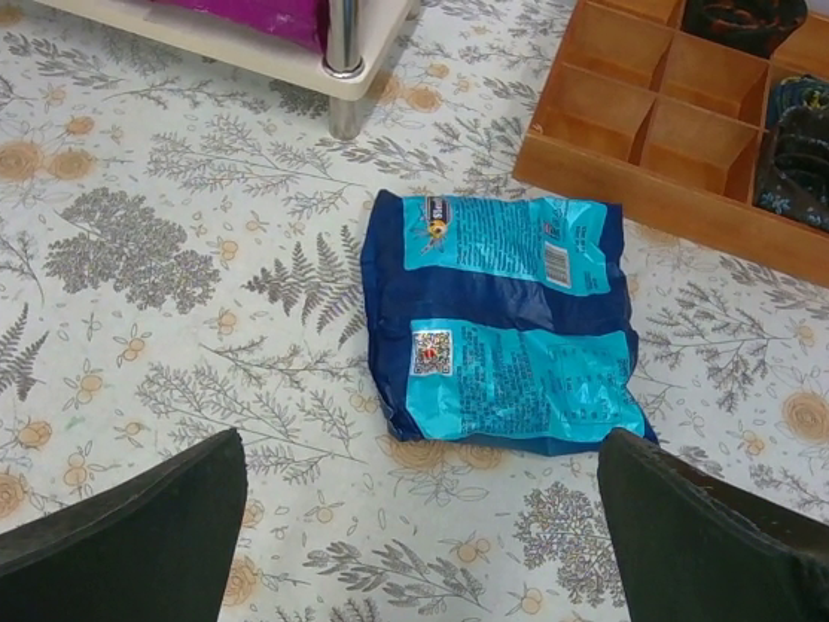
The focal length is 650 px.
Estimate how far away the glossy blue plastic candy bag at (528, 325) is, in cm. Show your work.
Real size ≈ 17.4 cm
Edge pixels: (367, 320), (632, 329)
Apparent size = √((632 - 367)² + (329 - 320)²) = 265 px
Distance = focal length · real size / apparent size = 650 · 17.4 / 265 = 42.7 cm
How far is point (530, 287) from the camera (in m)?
0.427
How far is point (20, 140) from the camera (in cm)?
48.2
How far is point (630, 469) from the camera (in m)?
0.128
